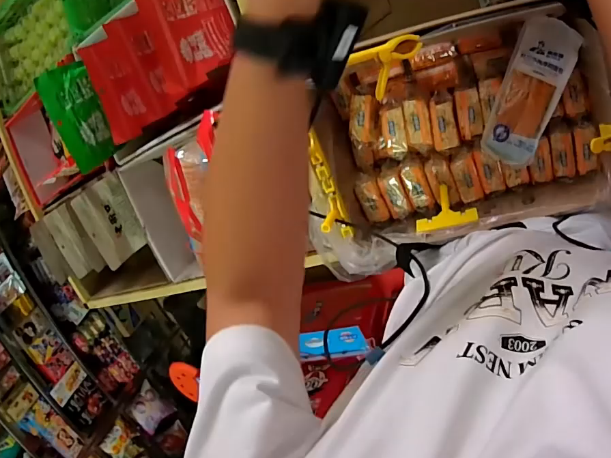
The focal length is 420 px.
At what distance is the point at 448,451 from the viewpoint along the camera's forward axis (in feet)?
0.606

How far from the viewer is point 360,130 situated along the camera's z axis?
600mm

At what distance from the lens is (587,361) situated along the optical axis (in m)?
0.184

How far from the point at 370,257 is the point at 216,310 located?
1.109ft

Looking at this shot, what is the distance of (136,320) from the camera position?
2136mm

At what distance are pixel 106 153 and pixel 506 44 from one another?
71.4 centimetres

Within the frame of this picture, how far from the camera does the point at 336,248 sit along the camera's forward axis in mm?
597

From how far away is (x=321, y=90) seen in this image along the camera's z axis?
315 millimetres

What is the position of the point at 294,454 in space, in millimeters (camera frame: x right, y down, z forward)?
(-14, 136, 231)

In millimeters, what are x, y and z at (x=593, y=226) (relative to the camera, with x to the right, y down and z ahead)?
(358, 0, 440)

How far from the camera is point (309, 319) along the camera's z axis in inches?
61.51

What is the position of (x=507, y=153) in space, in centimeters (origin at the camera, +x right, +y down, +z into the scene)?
(26.7, -10.1, 50.8)

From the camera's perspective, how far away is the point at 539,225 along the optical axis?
475 mm

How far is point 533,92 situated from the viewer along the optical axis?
0.469 metres

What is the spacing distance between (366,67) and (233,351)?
1.694 feet
